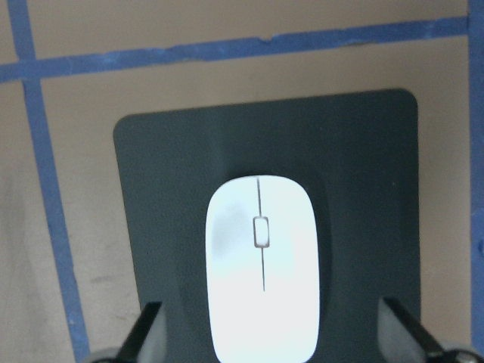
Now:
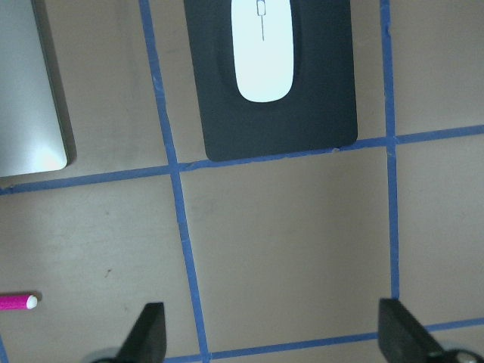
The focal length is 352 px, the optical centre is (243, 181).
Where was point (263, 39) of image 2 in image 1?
[264, 278]
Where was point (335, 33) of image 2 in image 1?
[391, 254]
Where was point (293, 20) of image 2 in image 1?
[317, 231]
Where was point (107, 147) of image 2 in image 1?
out of view
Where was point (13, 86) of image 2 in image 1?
out of view
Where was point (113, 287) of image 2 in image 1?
out of view
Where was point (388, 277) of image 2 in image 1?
out of view
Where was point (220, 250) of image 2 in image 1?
out of view
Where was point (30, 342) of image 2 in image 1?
out of view
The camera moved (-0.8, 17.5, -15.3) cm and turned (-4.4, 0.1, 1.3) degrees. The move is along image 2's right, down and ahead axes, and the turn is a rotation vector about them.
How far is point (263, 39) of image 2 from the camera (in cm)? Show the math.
In image 1: (264, 278)
Lens distortion: small
With the camera's turn undone = (264, 278) rotated by (4.4, -0.1, -1.3) degrees = (265, 249)
Parallax in y = 249 − 39 = 210 px
Pixels from centre = 249 − 181 = 68 px
Depth = (focal length × move down − pixels from centre × move ahead) / parallax = (352 × 17.5 − 68 × (-15.3)) / 210 = (6160 − (-1040.4)) / 210 = 7200.4 / 210 = 34.3 cm
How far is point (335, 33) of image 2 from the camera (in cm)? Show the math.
In image 1: (391, 254)
Lens distortion: small
With the camera's turn undone = (391, 254) rotated by (4.4, -0.1, -1.3) degrees = (390, 223)
Parallax in y = 223 − 33 = 190 px
Pixels from centre = 223 − 181 = 42 px
Depth = (focal length × move down − pixels from centre × move ahead) / parallax = (352 × 17.5 − 42 × (-15.3)) / 190 = (6160 − (-642.6)) / 190 = 6802.6 / 190 = 35.8 cm
